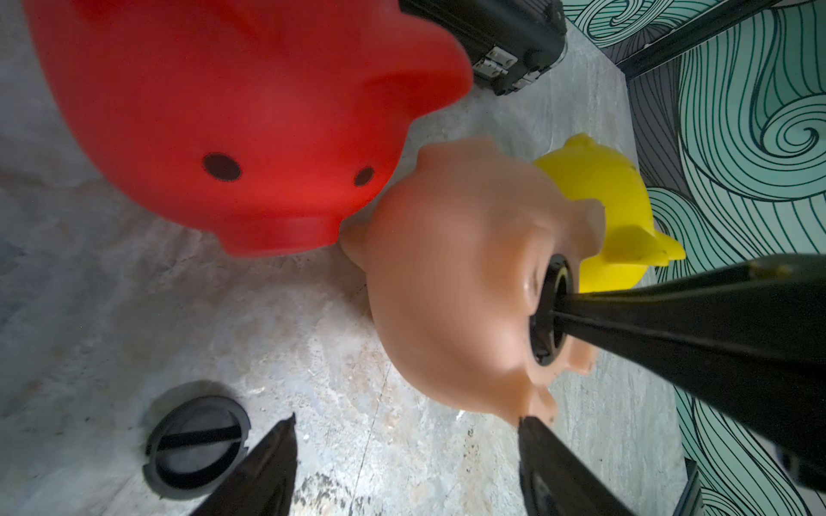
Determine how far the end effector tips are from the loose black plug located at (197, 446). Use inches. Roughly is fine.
4

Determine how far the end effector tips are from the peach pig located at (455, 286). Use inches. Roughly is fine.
2

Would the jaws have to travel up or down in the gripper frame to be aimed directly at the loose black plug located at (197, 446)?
down

